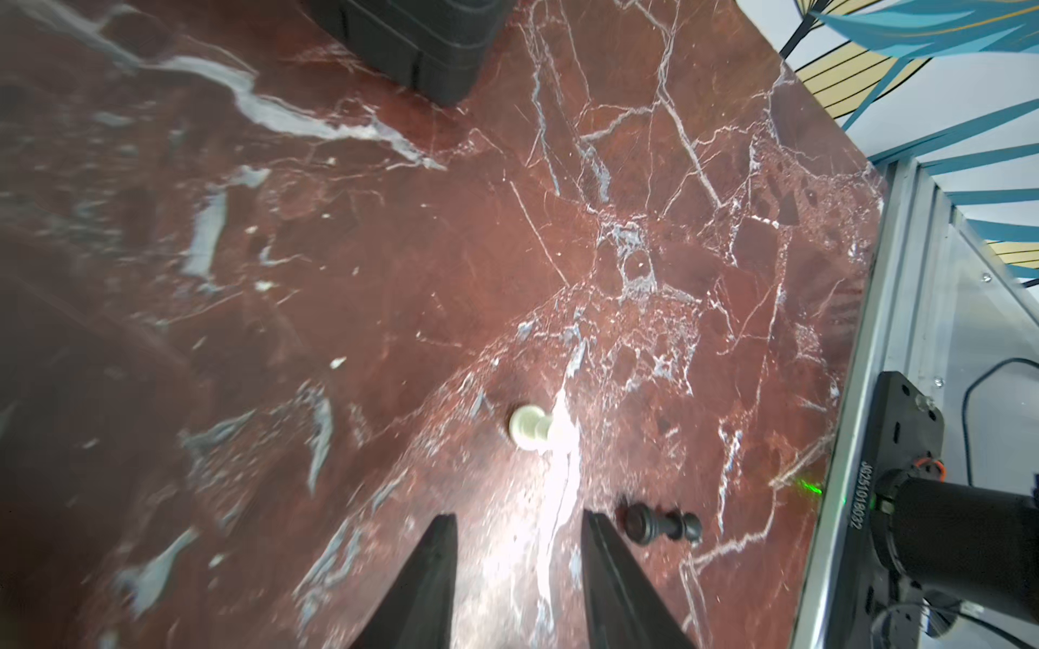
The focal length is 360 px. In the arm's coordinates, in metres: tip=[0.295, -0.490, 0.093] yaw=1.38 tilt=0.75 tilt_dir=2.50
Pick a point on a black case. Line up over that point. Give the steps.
Black case: at (423, 41)
Going straight down, the gripper lands at: (457, 473)
Error right in the image ≈ -0.028 m
Error up in the image ≈ 0.164 m
Image right, in the arm's axes = (cos(yaw), sin(yaw)) = (cos(1.38), sin(1.38)) = (0.190, 0.982)
Image up, in the arm's axes = (-sin(yaw), cos(yaw)) = (-0.982, 0.190)
Move = error right · image right + error up · image up = -0.028 · (0.190, 0.982) + 0.164 · (-0.982, 0.190) = (-0.166, 0.004) m
Goal = tip + move = (0.295, -0.490) + (-0.166, 0.004) = (0.129, -0.486) m
Distance to move = √((-0.166)² + 0.004²) = 0.166 m
Lined up already (within 0.02 m)? 0.166 ≥ 0.02, so no
